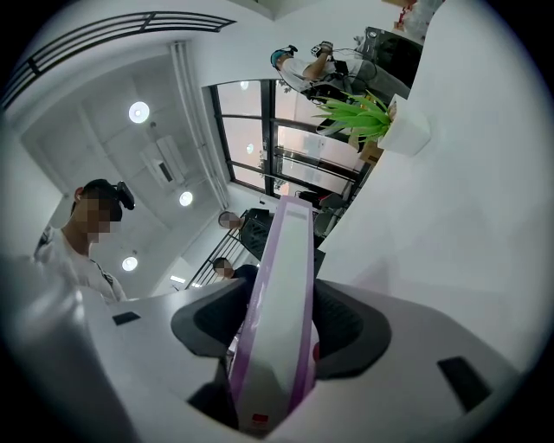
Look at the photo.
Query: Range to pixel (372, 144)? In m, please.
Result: 1.56 meters, roughly.
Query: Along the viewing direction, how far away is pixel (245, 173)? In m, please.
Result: Estimated at 4.79 meters.
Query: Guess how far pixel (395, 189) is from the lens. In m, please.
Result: Estimated at 0.15 meters.
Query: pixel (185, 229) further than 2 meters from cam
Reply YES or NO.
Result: YES.
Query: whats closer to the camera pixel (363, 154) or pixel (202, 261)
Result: Pixel (363, 154) is closer to the camera.
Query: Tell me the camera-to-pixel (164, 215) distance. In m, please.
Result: It's 4.12 meters away.
